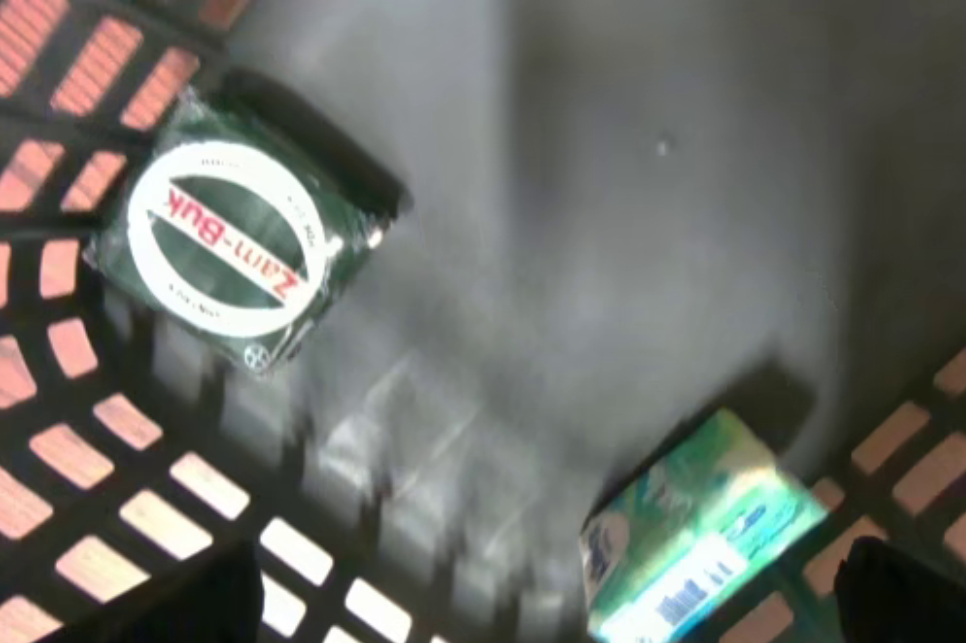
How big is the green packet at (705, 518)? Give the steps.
Real size ≈ 7.6 cm
Endpoints: (587, 617), (774, 462)
Apparent size = √((774 − 587)² + (617 − 462)²) = 243 px
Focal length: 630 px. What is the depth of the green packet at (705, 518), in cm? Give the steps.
Depth = focal length × real size ÷ apparent size = 630 × 7.6 ÷ 243 = 19.7 cm
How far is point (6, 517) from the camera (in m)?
0.152
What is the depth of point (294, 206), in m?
0.180
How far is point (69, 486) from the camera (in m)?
0.168
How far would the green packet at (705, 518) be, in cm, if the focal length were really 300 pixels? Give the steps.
Depth = focal length × real size ÷ apparent size = 300 × 7.6 ÷ 243 = 9.4 cm
